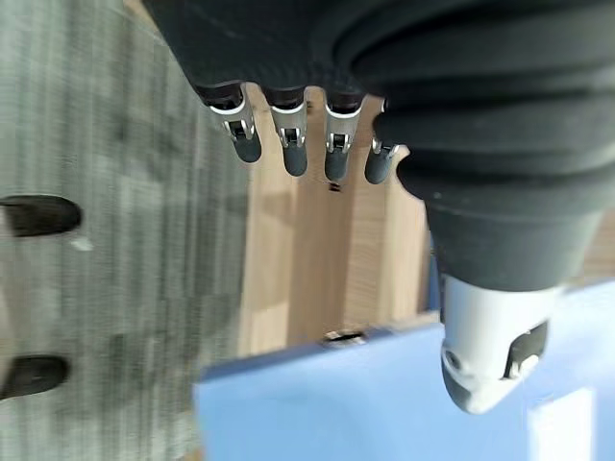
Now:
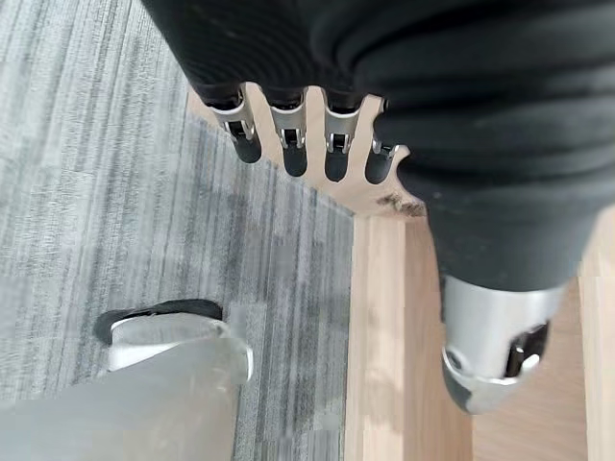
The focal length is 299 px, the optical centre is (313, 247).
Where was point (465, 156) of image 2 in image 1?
on the gripper
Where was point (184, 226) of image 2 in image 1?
[66, 92]
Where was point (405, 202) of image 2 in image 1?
hidden
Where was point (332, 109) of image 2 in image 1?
on the gripper
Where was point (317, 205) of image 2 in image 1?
hidden
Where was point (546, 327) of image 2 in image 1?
on the gripper
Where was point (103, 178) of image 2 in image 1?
out of view
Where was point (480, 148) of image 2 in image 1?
on the gripper
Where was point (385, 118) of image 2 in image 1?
on the gripper
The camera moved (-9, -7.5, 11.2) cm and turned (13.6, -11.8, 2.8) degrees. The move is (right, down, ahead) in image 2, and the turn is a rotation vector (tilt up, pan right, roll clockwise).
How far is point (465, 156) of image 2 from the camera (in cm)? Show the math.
Match in image 1: it moves with the camera, so can't triangulate
Depth ≈ 5.4 cm
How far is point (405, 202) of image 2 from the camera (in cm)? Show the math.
Match in image 1: hidden, so can't triangulate
Depth ≈ 57.5 cm
